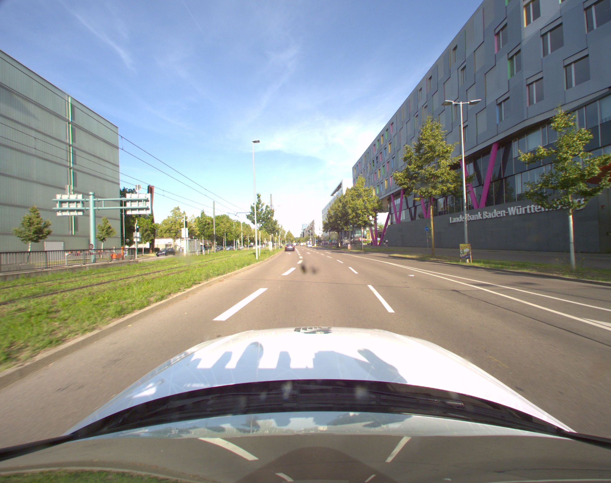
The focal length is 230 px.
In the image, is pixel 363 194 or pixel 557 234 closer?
pixel 557 234

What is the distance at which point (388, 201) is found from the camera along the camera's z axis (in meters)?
58.6

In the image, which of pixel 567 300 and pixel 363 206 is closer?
pixel 567 300

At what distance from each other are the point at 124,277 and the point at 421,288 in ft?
40.3

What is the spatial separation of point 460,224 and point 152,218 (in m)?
64.2

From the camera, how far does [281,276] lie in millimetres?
9809

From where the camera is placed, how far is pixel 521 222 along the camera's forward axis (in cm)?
2245

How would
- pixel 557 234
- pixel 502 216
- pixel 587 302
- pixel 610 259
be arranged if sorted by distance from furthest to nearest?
pixel 502 216, pixel 557 234, pixel 610 259, pixel 587 302

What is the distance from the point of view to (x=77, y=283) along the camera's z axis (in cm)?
913

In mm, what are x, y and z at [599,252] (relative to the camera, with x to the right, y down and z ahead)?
(21328, 882, 16824)

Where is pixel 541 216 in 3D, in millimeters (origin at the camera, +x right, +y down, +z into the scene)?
(20807, -2087, 20542)

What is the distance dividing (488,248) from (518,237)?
3.89 metres

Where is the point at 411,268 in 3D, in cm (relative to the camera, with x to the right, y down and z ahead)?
(540, 149, 1212)

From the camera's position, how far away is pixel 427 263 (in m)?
14.9

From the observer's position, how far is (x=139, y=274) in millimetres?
11943

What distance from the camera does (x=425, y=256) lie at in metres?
19.8

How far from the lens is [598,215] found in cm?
1681

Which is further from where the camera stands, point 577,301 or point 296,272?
point 296,272

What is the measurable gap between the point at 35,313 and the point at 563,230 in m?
30.3

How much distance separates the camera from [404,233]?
45.5m

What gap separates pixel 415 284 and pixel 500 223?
24.5 metres

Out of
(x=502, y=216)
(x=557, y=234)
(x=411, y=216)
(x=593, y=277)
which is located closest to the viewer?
(x=593, y=277)

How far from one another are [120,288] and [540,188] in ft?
57.6
